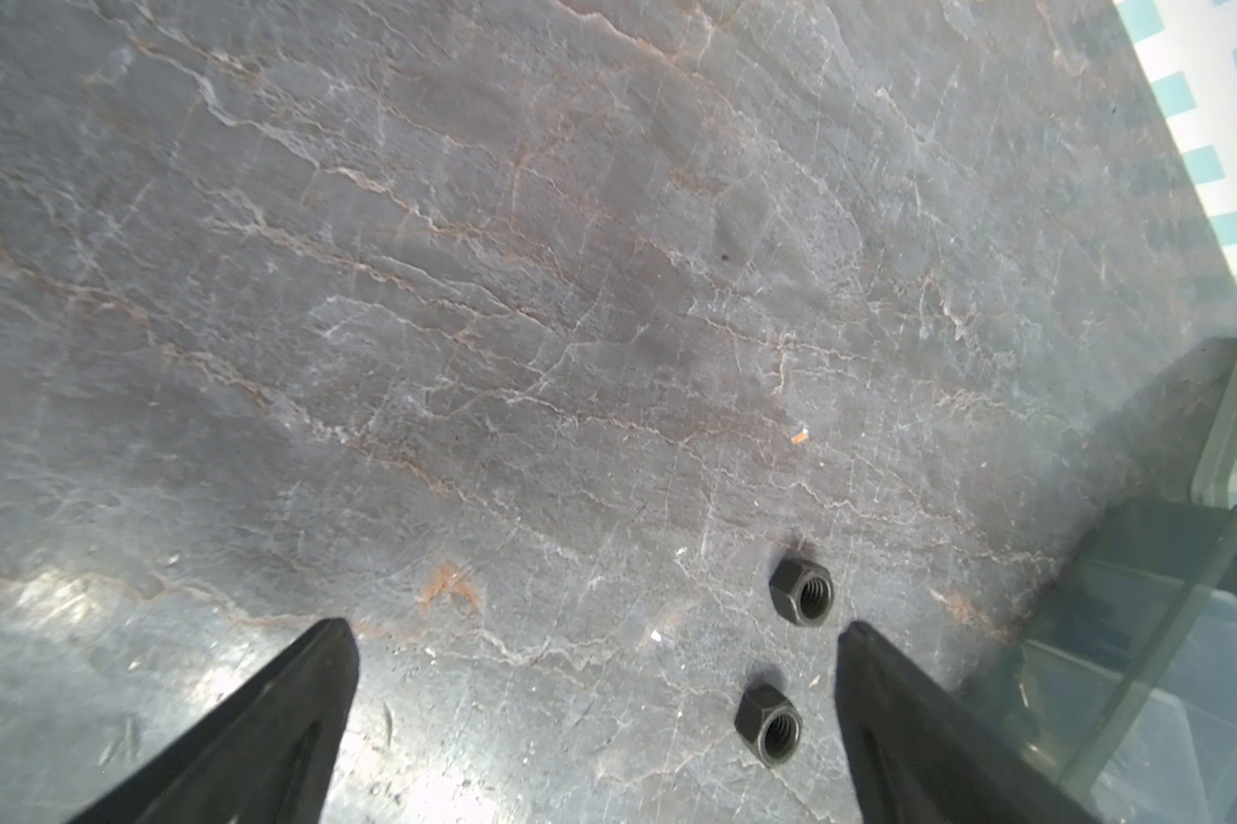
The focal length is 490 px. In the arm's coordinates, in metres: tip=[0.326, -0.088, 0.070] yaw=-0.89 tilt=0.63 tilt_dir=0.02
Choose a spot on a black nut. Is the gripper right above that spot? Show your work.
Black nut: at (800, 583)
Going straight down, the gripper lands at: (508, 556)
Gap right in the picture: about 0.107 m
Gap up in the picture: about -0.019 m
Picture right, in the arm's axes = (cos(yaw), sin(yaw)) = (cos(-0.89), sin(-0.89)) = (0.629, -0.777)
Picture up, in the arm's axes = (-sin(yaw), cos(yaw)) = (0.777, 0.629)
Move = gap right * picture right + gap up * picture up = 0.107 * (0.629, -0.777) + (-0.019) * (0.777, 0.629) = (0.053, -0.095) m
New position = tip + move = (0.326, -0.088) + (0.053, -0.095) = (0.379, -0.183) m
Length of the move = sqrt(0.053^2 + (-0.095)^2) = 0.109 m
Lined up (within 0.02 m)? 0.109 >= 0.02, so no
